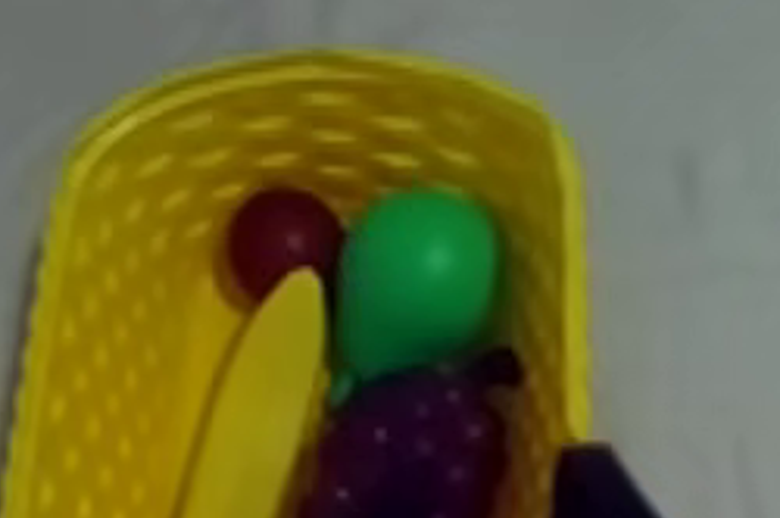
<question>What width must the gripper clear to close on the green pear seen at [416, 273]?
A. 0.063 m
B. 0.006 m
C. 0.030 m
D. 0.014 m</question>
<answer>A</answer>
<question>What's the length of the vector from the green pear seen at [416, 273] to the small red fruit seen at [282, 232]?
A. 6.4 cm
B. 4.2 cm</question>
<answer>A</answer>
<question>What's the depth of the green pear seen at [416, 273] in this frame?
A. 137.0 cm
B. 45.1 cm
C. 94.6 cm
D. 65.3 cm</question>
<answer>B</answer>
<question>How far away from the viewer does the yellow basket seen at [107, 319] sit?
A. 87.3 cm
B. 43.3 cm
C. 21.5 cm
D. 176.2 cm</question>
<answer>B</answer>
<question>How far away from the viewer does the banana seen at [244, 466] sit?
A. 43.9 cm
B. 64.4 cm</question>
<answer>A</answer>
